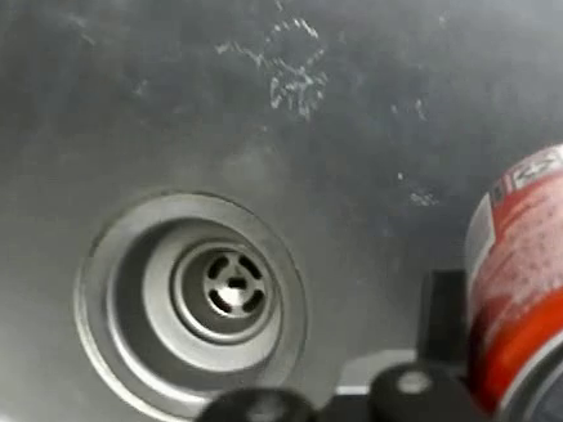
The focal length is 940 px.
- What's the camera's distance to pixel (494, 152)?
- 15.9 inches
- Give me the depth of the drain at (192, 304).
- 18.3 inches
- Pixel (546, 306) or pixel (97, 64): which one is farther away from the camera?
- pixel (97, 64)
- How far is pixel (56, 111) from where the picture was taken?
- 18.6 inches
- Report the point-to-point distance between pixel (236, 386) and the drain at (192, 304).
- 1.8 inches
